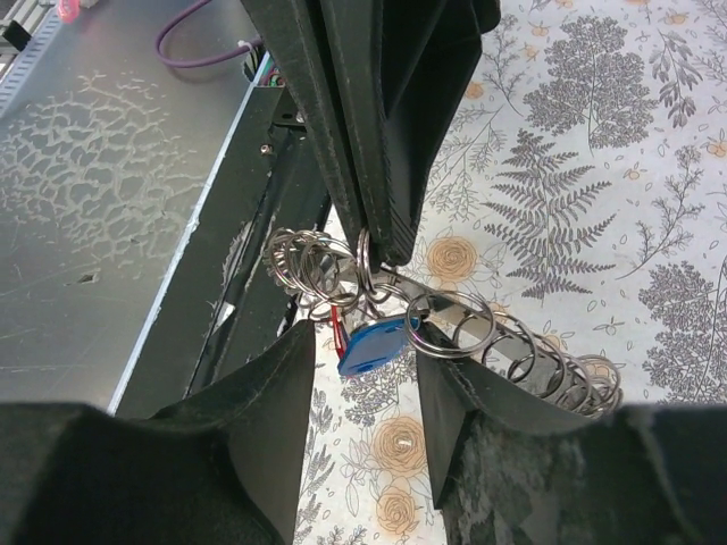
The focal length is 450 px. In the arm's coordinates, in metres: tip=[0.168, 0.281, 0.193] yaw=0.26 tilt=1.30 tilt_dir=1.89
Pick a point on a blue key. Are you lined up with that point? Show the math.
Blue key: pixel (377, 343)
Spot straight below the gripper: (365, 333)
Gap right in the image ≈ 0.006 m
Gap up in the image ≈ -0.006 m
Image right, in the arm's axes = (cos(yaw), sin(yaw)) = (cos(0.26), sin(0.26)) = (0.966, 0.257)
Image up, in the arm's axes = (-sin(yaw), cos(yaw)) = (-0.257, 0.966)
Move = gap right × image right + gap up × image up = 0.006 × (0.966, 0.257) + (-0.006) × (-0.257, 0.966) = (0.007, -0.004) m
Target = tip + move = (0.168, 0.281) + (0.007, -0.004) = (0.175, 0.277) m
Length of the move = √(0.007² + (-0.004)²) = 0.008 m
Lined up (within 0.02 m)? 0.008 < 0.02, so yes
